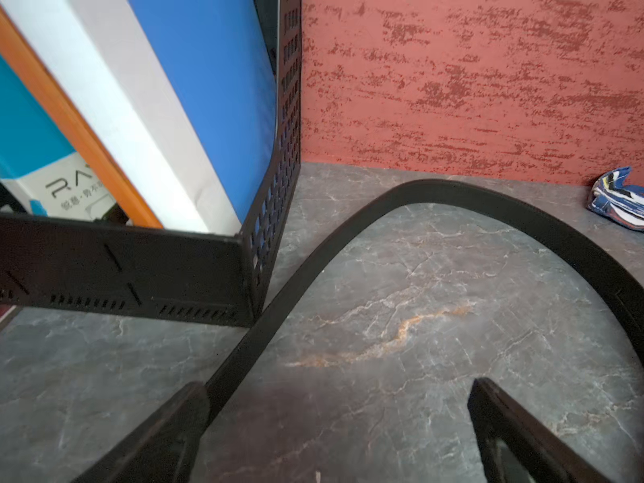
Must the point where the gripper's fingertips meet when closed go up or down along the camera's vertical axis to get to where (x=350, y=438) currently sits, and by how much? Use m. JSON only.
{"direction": "down", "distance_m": 0.067}

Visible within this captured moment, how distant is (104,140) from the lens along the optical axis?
143mm

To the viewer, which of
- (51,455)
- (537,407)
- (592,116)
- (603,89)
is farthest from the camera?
(592,116)

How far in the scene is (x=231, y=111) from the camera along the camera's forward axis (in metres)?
0.227

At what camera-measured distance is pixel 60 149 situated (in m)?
0.189

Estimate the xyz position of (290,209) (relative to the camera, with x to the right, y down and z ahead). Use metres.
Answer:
(-0.038, -0.038, 0.340)

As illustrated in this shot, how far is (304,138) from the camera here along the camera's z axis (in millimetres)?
435

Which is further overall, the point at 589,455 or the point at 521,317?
the point at 521,317

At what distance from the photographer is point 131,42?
0.142 meters

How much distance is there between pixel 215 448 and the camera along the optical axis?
0.547 feet

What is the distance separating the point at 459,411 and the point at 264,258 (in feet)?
0.592

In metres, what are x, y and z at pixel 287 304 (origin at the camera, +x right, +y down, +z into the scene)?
(-0.029, 0.049, 0.231)

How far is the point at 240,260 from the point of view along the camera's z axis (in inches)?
6.87

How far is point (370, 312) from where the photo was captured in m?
0.239

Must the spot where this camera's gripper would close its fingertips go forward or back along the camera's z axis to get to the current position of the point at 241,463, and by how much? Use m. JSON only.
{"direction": "forward", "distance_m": 0.067}

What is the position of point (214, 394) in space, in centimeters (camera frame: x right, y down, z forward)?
(-6.7, 9.0, 17.6)

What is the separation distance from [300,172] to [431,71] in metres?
0.222

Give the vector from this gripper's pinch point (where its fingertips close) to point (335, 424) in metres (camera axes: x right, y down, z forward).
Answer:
(0.003, 0.062, 0.082)

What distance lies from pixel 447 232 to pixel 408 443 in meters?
0.226

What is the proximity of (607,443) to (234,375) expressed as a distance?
259 mm

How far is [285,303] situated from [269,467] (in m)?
0.102

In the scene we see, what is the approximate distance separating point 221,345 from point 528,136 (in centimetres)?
49.5

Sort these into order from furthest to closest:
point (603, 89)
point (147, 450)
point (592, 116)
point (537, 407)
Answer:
1. point (592, 116)
2. point (603, 89)
3. point (537, 407)
4. point (147, 450)

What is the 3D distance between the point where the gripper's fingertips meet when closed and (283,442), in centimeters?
10.4

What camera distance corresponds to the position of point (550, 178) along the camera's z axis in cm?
44.2

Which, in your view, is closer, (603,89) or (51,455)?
(51,455)

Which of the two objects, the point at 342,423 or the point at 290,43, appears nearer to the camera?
the point at 342,423
